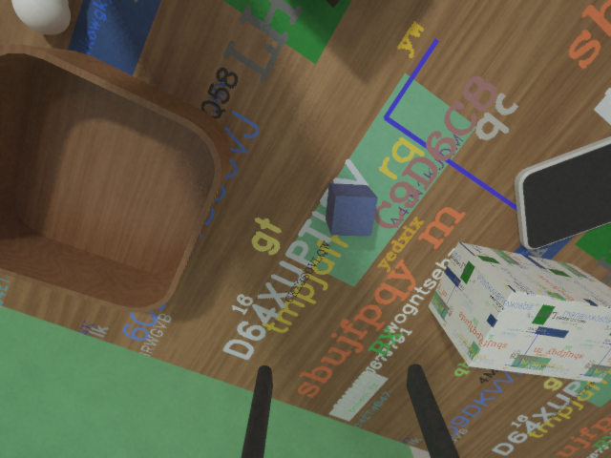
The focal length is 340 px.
What's the distance from my viewpoint to the box near (524, 314)? 9 inches
does the tray near (100, 178) exceed 20 inches in distance from the camera nope
I'd like the distance from the camera to the spot at pixel (333, 371). 13 inches
Compute the depth of the spot at pixel (50, 223) in camera coordinates. 9 inches
Tell me: the spot at pixel (459, 375) or the spot at pixel (42, 229), which is nearer the camera? the spot at pixel (42, 229)
What depth would a depth sensor at the camera report for the cube near (350, 210)? 9 inches
What's the distance from my viewpoint to the spot at pixel (580, 56)? 9 inches
